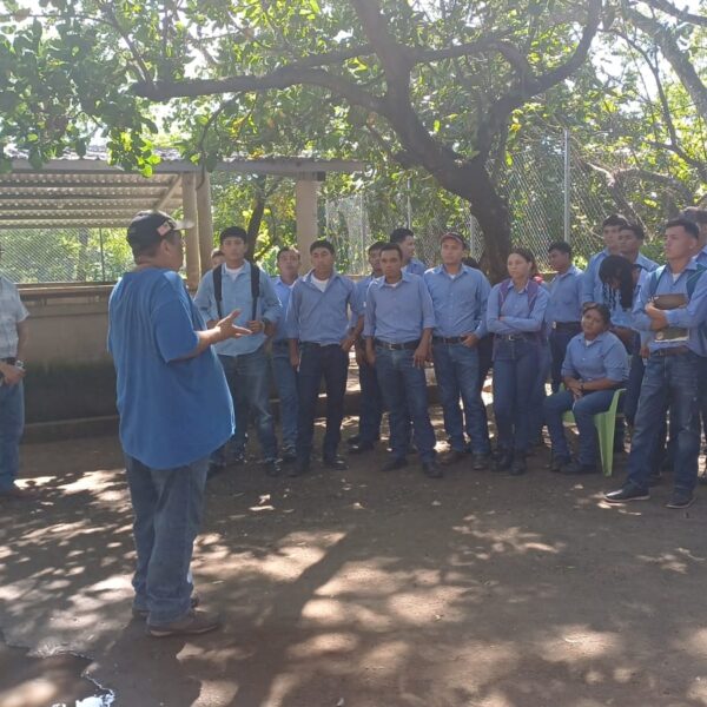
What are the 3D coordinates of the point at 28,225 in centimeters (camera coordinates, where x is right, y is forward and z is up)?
(-568, 1567, 224)

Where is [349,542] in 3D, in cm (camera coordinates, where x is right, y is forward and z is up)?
(-2, 538, -114)

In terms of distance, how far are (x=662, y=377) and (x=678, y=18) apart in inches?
204

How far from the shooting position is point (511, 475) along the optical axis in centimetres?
688

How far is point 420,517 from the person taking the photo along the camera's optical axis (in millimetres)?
5848

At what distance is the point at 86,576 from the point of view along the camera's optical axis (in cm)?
490

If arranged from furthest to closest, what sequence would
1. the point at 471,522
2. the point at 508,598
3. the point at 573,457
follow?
the point at 573,457 > the point at 471,522 > the point at 508,598

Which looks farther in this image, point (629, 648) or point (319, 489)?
point (319, 489)

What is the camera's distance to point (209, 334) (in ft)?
13.1

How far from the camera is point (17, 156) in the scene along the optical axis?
910 centimetres

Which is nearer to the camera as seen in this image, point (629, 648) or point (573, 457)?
point (629, 648)

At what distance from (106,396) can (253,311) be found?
3.32 m

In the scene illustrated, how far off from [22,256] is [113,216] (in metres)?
2.38

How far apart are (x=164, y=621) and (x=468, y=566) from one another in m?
1.71

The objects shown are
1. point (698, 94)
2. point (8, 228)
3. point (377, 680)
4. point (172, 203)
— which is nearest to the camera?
point (377, 680)

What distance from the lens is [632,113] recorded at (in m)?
12.7

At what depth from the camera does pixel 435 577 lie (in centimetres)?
469

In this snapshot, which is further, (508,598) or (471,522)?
(471,522)

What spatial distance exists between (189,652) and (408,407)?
3.66 m

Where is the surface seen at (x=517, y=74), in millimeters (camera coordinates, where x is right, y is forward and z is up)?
(1573, 8570, 2667)

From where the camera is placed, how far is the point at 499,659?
12.1ft

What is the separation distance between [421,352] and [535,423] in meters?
1.14

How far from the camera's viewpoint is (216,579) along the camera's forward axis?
4828mm
